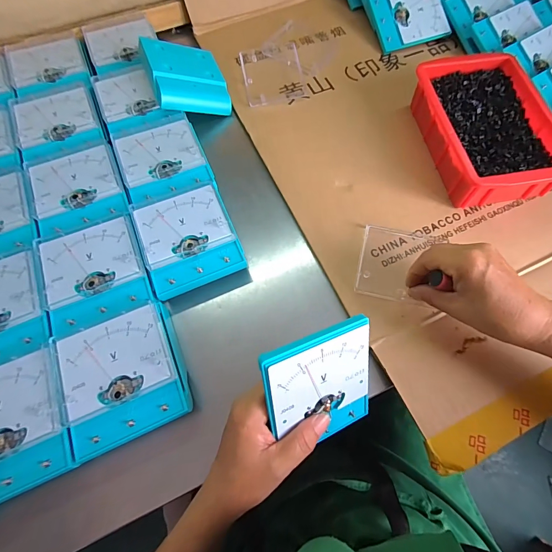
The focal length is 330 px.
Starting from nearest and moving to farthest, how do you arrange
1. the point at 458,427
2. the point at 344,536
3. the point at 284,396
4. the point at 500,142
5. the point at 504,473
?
the point at 284,396
the point at 458,427
the point at 344,536
the point at 500,142
the point at 504,473

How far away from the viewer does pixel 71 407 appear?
312 millimetres

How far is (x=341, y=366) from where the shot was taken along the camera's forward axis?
0.277m

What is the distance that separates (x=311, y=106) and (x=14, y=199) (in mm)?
388

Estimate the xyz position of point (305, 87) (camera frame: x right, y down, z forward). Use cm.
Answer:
(4.7, -28.1, 47.8)

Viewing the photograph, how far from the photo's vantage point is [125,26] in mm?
510

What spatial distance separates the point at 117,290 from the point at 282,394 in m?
0.210

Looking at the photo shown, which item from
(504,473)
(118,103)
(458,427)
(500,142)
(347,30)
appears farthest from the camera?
(504,473)

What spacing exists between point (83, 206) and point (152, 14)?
1.144ft

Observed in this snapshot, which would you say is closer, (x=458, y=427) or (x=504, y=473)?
(x=458, y=427)

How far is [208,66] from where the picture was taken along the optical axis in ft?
1.574

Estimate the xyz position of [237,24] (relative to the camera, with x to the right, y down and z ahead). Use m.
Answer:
(-0.060, -0.415, 0.536)

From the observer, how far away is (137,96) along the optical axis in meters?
0.457

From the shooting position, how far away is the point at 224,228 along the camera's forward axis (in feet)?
1.219

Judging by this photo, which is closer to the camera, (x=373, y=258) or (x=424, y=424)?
(x=424, y=424)

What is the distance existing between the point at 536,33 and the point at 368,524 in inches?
26.36

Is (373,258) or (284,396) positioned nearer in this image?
(284,396)

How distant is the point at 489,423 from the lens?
0.961 feet

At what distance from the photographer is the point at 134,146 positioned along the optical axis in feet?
1.390

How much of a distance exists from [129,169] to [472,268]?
0.389m

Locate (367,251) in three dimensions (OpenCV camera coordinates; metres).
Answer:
(0.109, -0.029, 0.375)

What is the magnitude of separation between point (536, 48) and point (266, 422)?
60.6 cm

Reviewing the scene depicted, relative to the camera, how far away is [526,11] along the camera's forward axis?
457 mm
